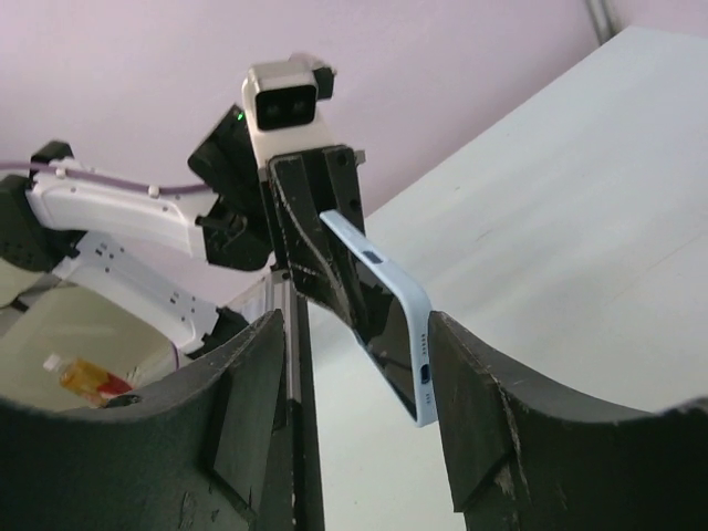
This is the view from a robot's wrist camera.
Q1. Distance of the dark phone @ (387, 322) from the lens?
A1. 206 millimetres

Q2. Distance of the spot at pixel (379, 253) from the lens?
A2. 215 millimetres

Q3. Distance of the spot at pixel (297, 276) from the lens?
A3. 316 millimetres

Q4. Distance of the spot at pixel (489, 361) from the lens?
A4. 97 millimetres

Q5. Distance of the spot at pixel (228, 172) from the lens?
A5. 365 millimetres

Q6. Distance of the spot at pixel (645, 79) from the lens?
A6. 595 millimetres

